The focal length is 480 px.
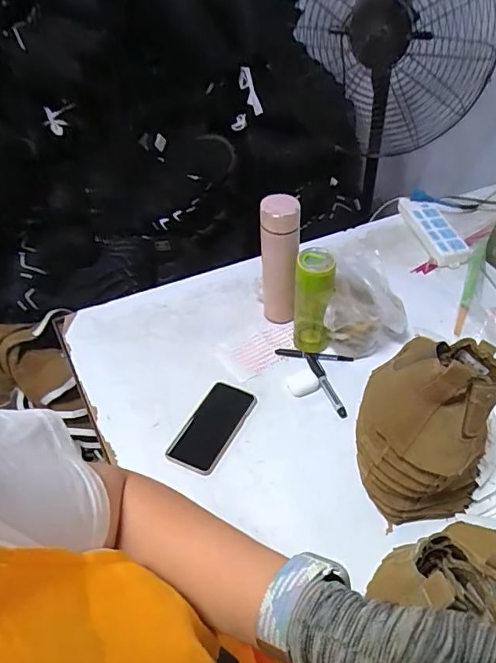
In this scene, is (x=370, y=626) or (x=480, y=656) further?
(x=370, y=626)

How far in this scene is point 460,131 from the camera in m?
1.440

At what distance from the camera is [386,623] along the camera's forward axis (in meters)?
0.221

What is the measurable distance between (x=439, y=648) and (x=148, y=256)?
1.594 meters

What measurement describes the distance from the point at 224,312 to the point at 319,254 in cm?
26.8

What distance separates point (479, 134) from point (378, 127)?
0.983ft

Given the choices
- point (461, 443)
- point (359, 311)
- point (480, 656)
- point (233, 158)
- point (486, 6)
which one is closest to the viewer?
point (480, 656)

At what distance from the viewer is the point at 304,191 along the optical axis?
2.066 metres

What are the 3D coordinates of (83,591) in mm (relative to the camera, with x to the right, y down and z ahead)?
(-81, 129, 236)

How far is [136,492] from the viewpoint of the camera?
0.361m

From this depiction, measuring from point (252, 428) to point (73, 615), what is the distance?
57.9 cm

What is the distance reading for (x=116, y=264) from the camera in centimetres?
164.9

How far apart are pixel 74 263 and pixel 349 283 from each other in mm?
1112

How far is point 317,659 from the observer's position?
231 mm

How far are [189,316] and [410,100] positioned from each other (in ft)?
3.084

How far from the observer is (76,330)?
0.984 meters

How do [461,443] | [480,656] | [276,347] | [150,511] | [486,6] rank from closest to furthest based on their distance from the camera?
[480,656] → [150,511] → [461,443] → [276,347] → [486,6]

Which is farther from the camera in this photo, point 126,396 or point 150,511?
point 126,396

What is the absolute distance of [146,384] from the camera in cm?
88.0

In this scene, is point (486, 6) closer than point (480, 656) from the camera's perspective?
No

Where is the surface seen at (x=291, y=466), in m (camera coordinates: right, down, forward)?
(0.069, 0.214, 0.734)

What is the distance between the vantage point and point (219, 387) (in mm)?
864

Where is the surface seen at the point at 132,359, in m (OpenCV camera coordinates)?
(-0.204, 0.061, 0.930)
